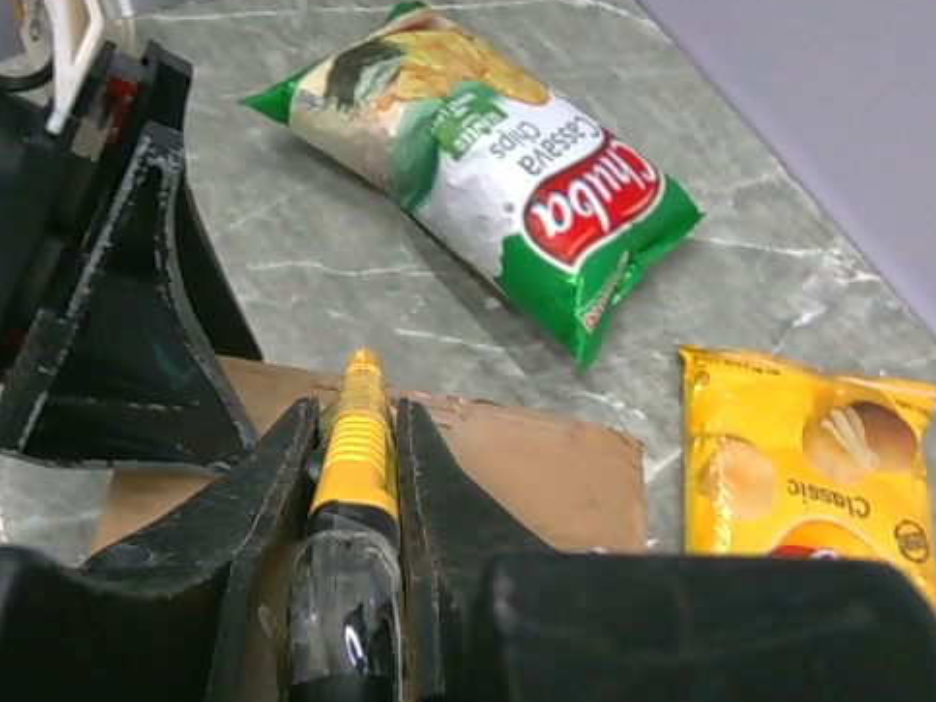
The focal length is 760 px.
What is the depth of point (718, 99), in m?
0.603
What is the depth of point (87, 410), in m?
0.219
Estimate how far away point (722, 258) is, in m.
0.544
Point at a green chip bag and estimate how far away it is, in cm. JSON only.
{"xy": [555, 211], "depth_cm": 43.0}
